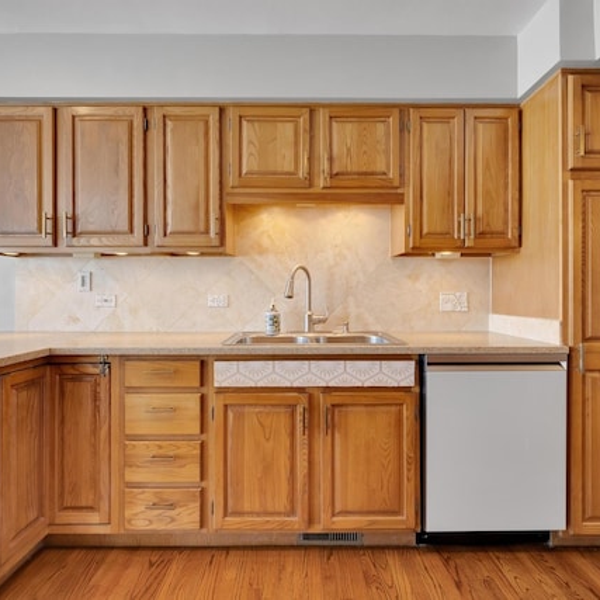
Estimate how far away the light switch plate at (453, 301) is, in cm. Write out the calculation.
Endpoints: (439, 301), (468, 301)
True size ≈ 17.2 cm
Size in pixels = 468 − 439 = 29 px
Focal length ≈ 500 px
Depth = focal length × true size ÷ size in pixels = 500 × 17.2 ÷ 29 = 296.6 cm
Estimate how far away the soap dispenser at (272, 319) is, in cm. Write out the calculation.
Endpoints: (273, 299), (272, 335)
True size ≈ 19.5 cm
Size in pixels = √((273 − 272)² + (335 − 299)²) = 36 px
Depth = focal length × true size ÷ size in pixels = 500 × 19.5 ÷ 36 = 270.8 cm
